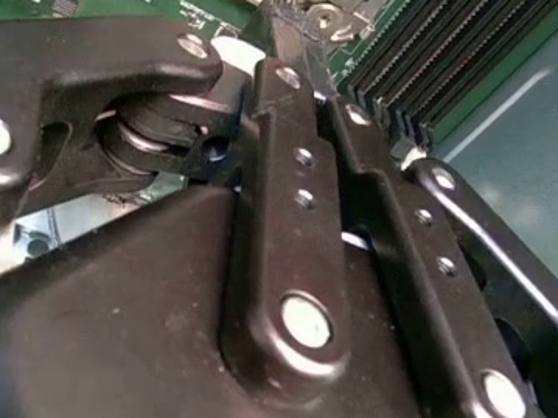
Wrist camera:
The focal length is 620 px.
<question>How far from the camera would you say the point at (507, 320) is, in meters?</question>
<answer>0.100</answer>
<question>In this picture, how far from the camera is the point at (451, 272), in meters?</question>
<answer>0.083</answer>
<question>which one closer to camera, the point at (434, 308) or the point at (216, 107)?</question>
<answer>point at (434, 308)</answer>
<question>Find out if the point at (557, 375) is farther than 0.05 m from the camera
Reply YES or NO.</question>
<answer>YES</answer>
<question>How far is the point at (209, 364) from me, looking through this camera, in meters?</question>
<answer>0.059</answer>
